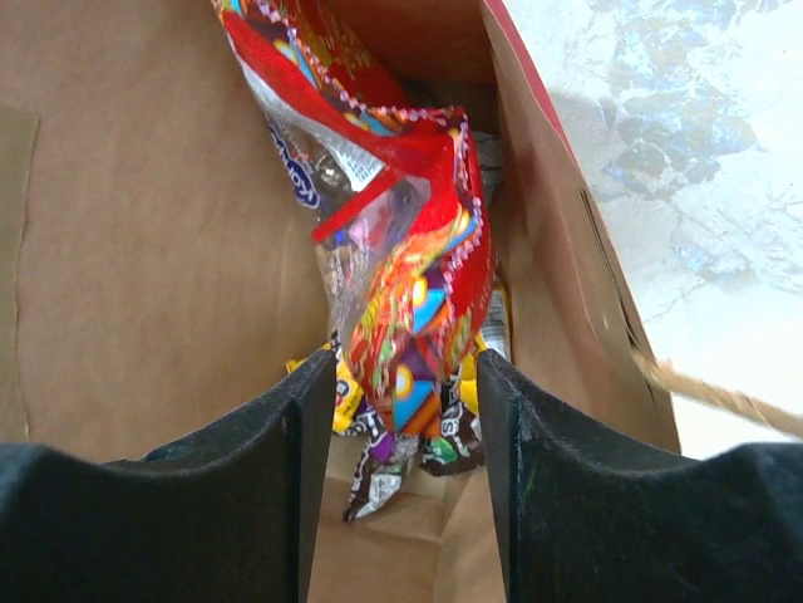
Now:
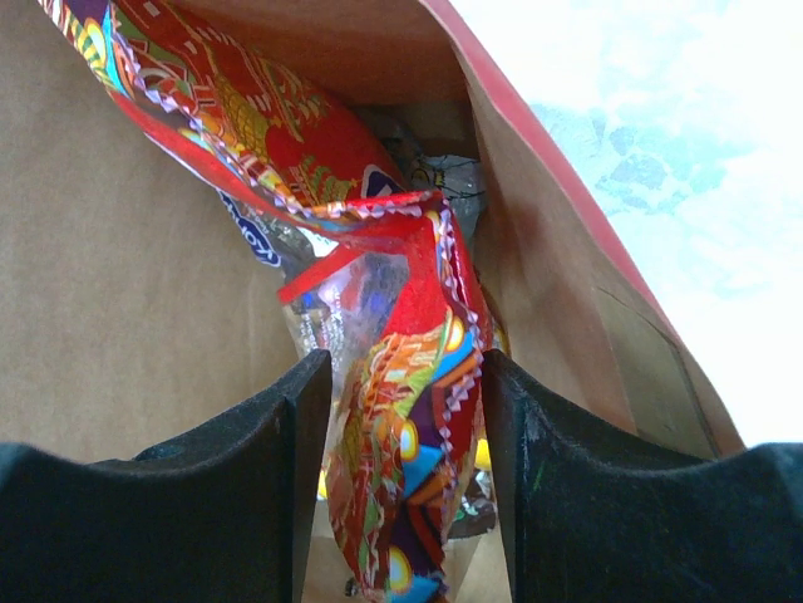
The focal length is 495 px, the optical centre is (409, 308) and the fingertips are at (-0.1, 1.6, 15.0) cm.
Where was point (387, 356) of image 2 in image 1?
[407, 249]
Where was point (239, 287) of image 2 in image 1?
[277, 229]
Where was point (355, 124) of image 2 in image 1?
[396, 85]
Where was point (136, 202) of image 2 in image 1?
[207, 131]
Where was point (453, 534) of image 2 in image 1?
[447, 471]
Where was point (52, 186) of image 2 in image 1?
[148, 103]
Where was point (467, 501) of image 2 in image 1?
[461, 442]
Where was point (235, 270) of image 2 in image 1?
[275, 213]
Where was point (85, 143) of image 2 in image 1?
[177, 72]
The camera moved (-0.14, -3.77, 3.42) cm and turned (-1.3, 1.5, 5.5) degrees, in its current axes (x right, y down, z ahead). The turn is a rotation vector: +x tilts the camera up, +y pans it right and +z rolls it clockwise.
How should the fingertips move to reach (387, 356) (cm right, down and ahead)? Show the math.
Same point in image 1: (407, 249)
Lens distortion: small
With the camera's turn undone = (407, 249) rotated by (1.3, -1.5, -5.5) degrees = (388, 239)
Disparity in y = 239 - 356 = -117 px
Pixels from centre = 239 - 308 = -69 px
Depth = (focal length * move down - pixels from centre * move ahead) / disparity = (495 * (-3.77) - (-69) * 3.42) / (-117) = (-1866.15 - (-235.98)) / (-117) = -1630.17 / (-117) = 13.9 cm
Right of the camera = (x - centre x) * depth / focal length = (387 - 409) * 13.9 / 495 = -0.6 cm
Down from the camera = (y - centre y) * depth / focal length = (356 - 308) * 13.9 / 495 = 1.3 cm
From the fingertips = (right, down, depth) - fingertips = (-0.6, 1.3, 13.9) - (-0.1, 1.6, 15.0) = (-0.5, -0.3, -1.1) cm
Is that point where the fingertips would close? yes
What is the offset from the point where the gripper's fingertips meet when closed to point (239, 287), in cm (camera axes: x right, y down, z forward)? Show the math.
Same point in image 1: (277, 229)
Lens distortion: small
With the camera's turn undone = (277, 229) rotated by (1.3, -1.5, -5.5) degrees = (255, 231)
Disparity in y = 231 - 287 = -56 px
Pixels from centre = 231 - 308 = -77 px
Depth = (focal length * move down - pixels from centre * move ahead) / disparity = (495 * (-3.77) - (-77) * 3.42) / (-56) = (-1866.15 - (-263.34)) / (-56) = -1602.81 / (-56) = 28.6 cm
Right of the camera = (x - centre x) * depth / focal length = (239 - 409) * 28.6 / 495 = -9.8 cm
Down from the camera = (y - centre y) * depth / focal length = (287 - 308) * 28.6 / 495 = -1.2 cm
From the fingertips = (right, down, depth) - fingertips = (-9.8, -1.2, 28.6) - (-0.1, 1.6, 15.0) = (-9.7, -2.8, 13.6) cm
Is that point where the fingertips would close? no
